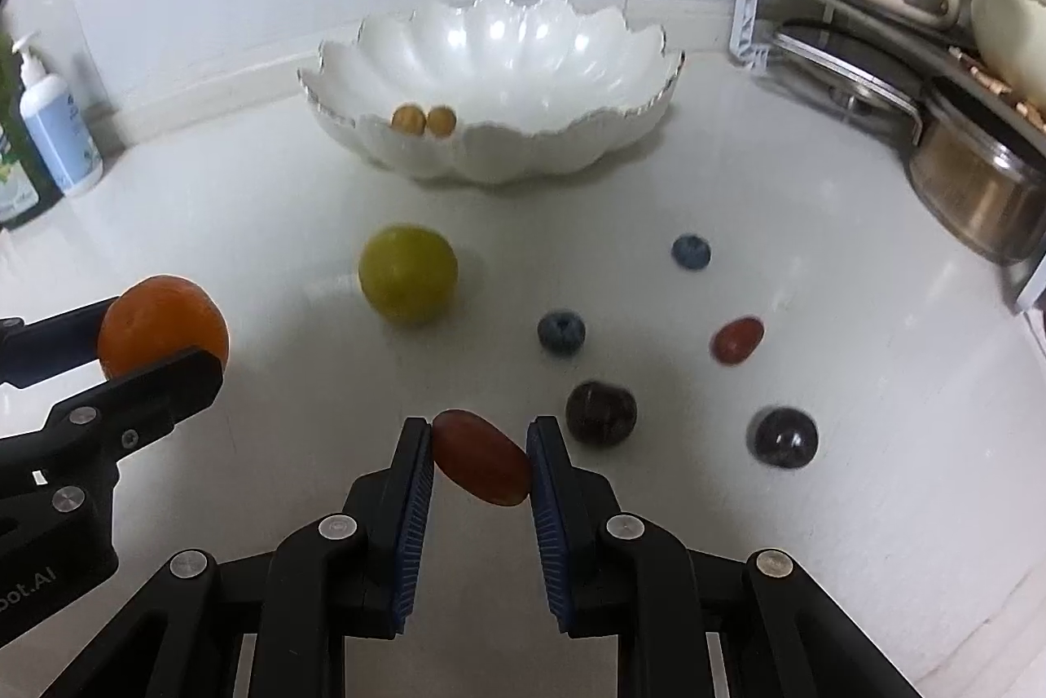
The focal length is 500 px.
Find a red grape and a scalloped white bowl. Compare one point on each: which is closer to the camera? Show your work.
Red grape: pixel (481, 457), depth ≈ 11.4 cm
Scalloped white bowl: pixel (587, 141), depth ≈ 27.1 cm
Compare the depths: 11.4 < 27.1
Closer: red grape
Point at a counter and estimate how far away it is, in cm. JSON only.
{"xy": [229, 227], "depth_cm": 32.9}
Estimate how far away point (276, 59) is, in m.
0.45
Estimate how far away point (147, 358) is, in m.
0.12
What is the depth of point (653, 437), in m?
0.20
